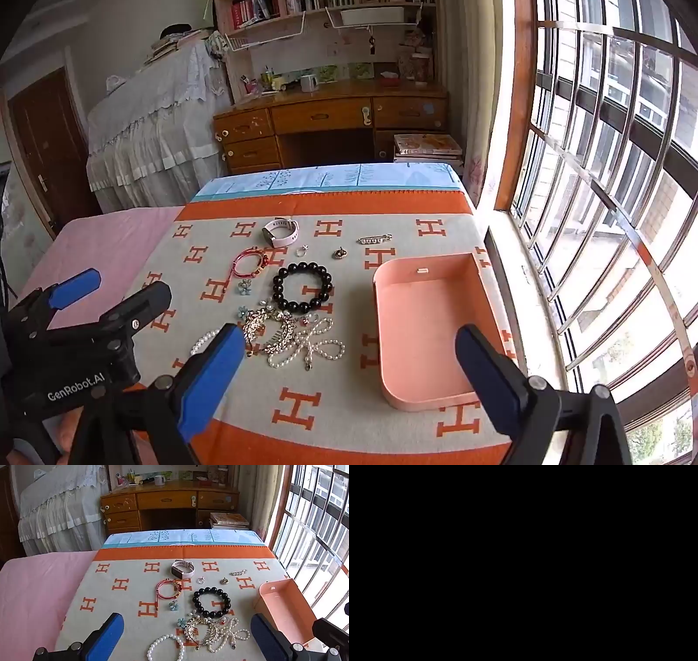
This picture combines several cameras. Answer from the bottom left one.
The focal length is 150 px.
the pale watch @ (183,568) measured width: 0.069 m.
